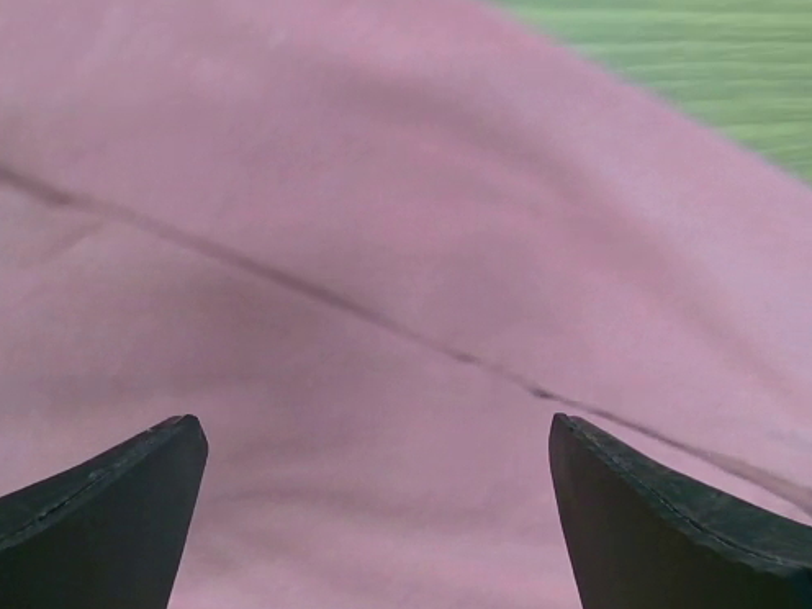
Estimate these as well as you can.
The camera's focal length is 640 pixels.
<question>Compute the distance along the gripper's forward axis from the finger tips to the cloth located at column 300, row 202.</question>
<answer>8.0cm</answer>
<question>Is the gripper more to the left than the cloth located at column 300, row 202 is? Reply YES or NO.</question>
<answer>NO</answer>
